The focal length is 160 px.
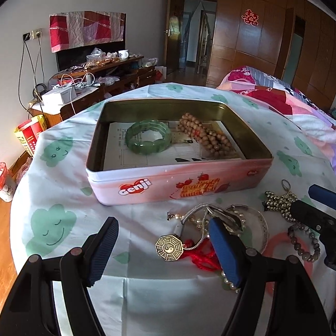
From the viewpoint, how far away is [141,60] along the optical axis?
1.417 meters

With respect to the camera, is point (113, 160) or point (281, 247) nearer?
point (281, 247)

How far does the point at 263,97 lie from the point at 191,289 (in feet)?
2.807

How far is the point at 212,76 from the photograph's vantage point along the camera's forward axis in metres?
2.586

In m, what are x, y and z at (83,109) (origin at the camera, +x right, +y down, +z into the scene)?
(-0.590, -0.425, 0.954)

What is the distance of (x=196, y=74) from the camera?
3.375 metres

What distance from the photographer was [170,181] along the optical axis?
0.139 meters

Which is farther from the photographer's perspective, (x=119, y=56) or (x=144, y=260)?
(x=119, y=56)

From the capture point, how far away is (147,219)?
144 mm

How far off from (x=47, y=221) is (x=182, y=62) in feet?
14.660

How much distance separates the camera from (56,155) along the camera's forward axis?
174 mm

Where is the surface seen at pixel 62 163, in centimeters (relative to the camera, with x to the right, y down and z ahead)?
(-13.1, -0.8, 16.7)

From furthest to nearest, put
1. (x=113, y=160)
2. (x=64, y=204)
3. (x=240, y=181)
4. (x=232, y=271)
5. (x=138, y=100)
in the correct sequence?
(x=138, y=100) > (x=113, y=160) > (x=240, y=181) > (x=64, y=204) > (x=232, y=271)

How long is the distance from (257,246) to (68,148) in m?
0.256

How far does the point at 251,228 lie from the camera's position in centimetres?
14.2

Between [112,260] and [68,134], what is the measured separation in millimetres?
204

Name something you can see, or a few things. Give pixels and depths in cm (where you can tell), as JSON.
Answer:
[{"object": "gold octagonal pendant", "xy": [168, 247], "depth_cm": 11.6}, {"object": "pink open tin", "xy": [150, 185], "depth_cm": 13.8}, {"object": "cluttered wooden TV stand", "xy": [99, 78], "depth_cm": 110.2}, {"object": "pink quilt", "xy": [316, 121]}, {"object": "green jade bangle", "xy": [148, 136]}, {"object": "gold bead chain", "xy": [280, 203]}]

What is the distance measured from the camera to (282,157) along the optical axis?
23.1cm
